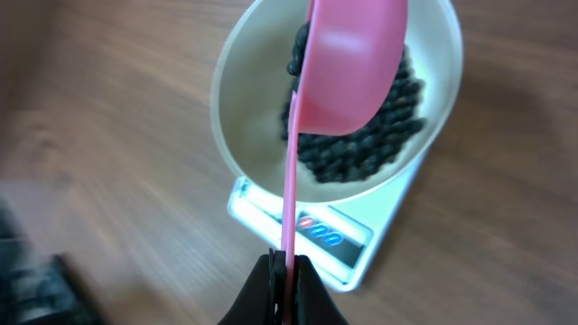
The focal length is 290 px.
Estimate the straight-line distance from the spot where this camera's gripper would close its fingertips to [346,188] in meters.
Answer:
0.127

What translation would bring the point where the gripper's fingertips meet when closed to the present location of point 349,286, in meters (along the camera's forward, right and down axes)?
(0.152, 0.054, 0.071)

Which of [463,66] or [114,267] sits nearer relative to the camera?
[463,66]

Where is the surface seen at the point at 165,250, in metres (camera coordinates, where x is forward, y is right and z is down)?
(0.387, -0.159, 0.118)

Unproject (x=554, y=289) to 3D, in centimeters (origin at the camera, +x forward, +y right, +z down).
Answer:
(19.7, 18.2, 8.6)

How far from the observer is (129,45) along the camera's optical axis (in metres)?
0.491

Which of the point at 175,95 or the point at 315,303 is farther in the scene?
the point at 175,95

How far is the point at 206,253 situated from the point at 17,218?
559mm

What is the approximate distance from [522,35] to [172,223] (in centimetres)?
41.0

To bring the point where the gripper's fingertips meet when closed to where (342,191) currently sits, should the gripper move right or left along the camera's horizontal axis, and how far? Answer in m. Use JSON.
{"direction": "right", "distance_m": 0.040}

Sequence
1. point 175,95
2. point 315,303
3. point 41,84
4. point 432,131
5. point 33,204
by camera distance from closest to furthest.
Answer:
point 315,303 → point 432,131 → point 175,95 → point 33,204 → point 41,84

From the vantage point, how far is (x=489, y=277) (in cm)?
21.5

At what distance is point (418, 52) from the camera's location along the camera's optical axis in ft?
0.665

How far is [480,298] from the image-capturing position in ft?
0.707

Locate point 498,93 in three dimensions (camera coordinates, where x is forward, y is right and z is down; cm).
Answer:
(22.6, 16.5, -5.3)

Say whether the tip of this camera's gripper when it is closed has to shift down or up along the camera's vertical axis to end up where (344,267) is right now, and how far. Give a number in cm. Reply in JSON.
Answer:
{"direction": "down", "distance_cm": 5.5}

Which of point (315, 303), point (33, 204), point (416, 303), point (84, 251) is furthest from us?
point (33, 204)

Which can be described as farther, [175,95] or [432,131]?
[175,95]

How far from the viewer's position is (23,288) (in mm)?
487

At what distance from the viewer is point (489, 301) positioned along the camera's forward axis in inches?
8.38

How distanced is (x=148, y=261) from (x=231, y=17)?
1.136 ft

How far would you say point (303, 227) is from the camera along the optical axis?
272 millimetres

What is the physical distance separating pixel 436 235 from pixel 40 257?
2.259 feet

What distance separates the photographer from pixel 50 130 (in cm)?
60.1

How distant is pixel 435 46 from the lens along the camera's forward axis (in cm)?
17.4

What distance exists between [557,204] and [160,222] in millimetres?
414

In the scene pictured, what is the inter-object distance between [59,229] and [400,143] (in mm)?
611
